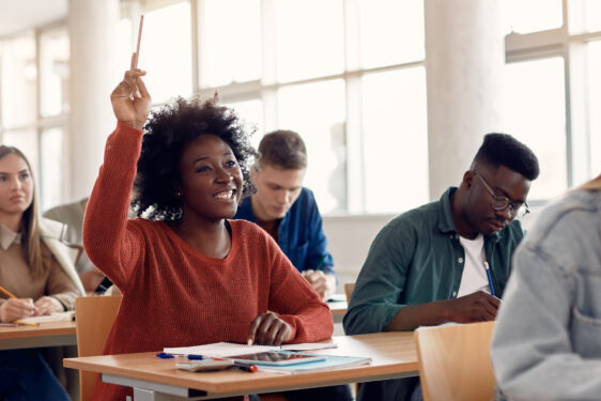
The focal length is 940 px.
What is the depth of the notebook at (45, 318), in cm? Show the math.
Edges: (16, 322), (74, 315)
Physical size ≈ 20.7 cm
Apparent size = √((74 − 16)² + (322 − 315)²) = 58 px
Depth = focal length × physical size ÷ apparent size = 940 × 20.7 ÷ 58 = 335.5 cm
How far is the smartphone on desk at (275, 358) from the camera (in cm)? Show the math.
Edges: (225, 358), (325, 358)
Physical size ≈ 21.3 cm
Apparent size = 325 − 225 = 100 px
Depth = focal length × physical size ÷ apparent size = 940 × 21.3 ÷ 100 = 200.2 cm
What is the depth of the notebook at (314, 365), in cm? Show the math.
Edges: (258, 370), (371, 358)
Physical size ≈ 23.5 cm
Apparent size = √((371 − 258)² + (370 − 358)²) = 114 px
Depth = focal length × physical size ÷ apparent size = 940 × 23.5 ÷ 114 = 193.8 cm
